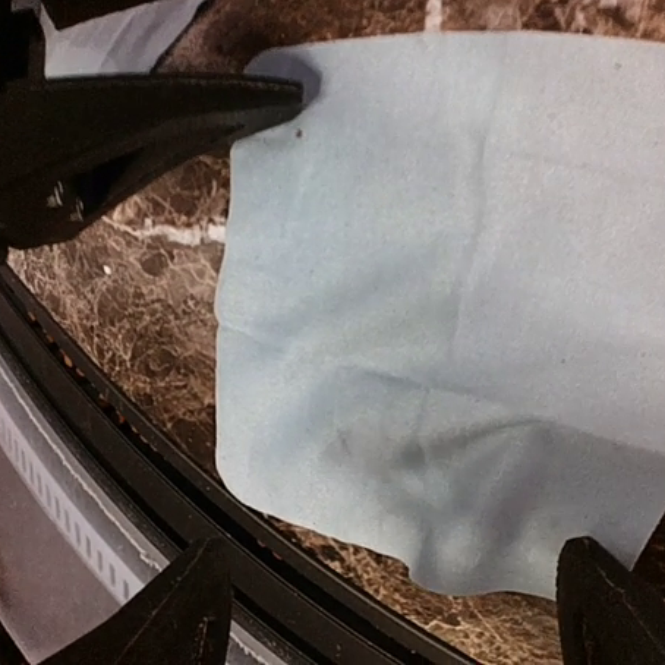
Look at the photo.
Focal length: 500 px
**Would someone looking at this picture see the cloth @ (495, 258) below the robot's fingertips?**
No.

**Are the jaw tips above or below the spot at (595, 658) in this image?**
Above.

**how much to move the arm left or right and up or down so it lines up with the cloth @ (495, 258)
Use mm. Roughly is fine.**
Right: 21 mm / up: 53 mm.

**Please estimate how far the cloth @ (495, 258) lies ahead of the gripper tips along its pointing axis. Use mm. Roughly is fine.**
About 37 mm.

